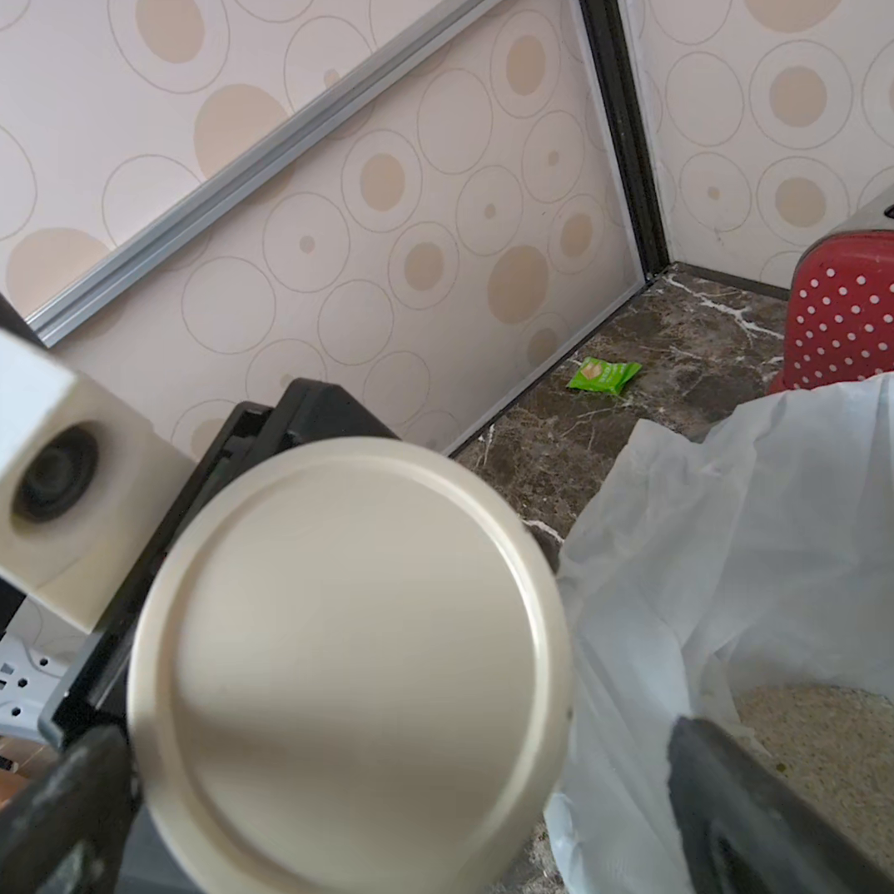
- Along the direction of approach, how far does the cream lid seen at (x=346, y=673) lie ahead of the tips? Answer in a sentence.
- The gripper's remaining advance to be level with the cream lid seen at (x=346, y=673) is 0.9 centimeters.
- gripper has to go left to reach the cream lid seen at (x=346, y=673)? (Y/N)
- Y
